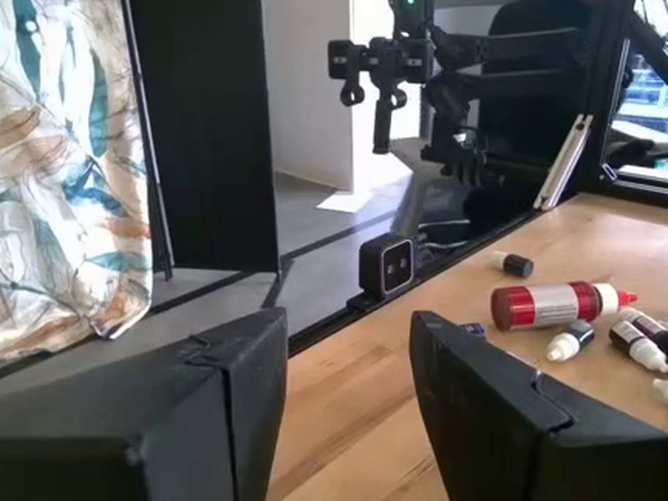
Can you tell me whether the spot at pixel [229, 490] or the spot at pixel [116, 8] is closer to the camera?

The spot at pixel [229, 490].

Can you tell me whether the spot at pixel [136, 223] or the spot at pixel [538, 71] is closer to the camera?

The spot at pixel [538, 71].

Can you tell me whether the spot at pixel [255, 153] or the spot at pixel [359, 136] is closer to the camera?

The spot at pixel [255, 153].

Distance of the spot at pixel [548, 78] from the lens? No need to be exact.

0.7 metres.

